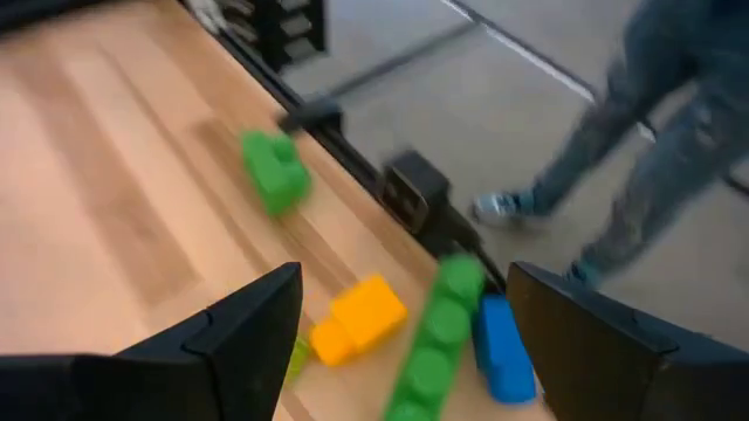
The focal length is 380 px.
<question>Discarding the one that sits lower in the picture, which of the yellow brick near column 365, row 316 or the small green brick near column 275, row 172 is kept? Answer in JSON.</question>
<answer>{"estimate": "the small green brick"}</answer>
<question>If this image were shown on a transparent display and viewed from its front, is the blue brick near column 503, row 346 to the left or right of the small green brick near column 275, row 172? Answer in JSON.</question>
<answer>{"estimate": "right"}</answer>
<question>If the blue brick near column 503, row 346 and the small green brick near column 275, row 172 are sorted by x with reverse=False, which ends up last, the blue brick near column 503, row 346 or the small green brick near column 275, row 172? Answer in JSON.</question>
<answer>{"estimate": "the blue brick"}</answer>
